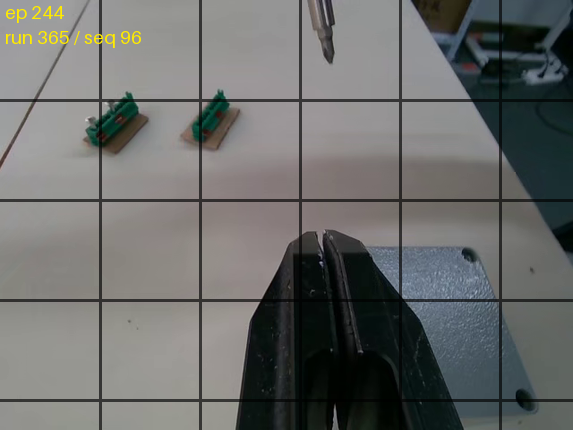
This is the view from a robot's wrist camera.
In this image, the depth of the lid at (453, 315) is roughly 147 millimetres.
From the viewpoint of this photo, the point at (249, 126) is 290 millimetres away.
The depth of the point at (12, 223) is 224 millimetres.
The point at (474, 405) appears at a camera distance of 130 millimetres.
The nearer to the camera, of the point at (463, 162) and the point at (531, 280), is the point at (531, 280).
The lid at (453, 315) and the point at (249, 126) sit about 210 millimetres from each other.
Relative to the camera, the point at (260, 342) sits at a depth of 61 millimetres.
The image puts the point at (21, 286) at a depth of 201 millimetres.
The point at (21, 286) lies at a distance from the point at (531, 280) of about 318 millimetres.
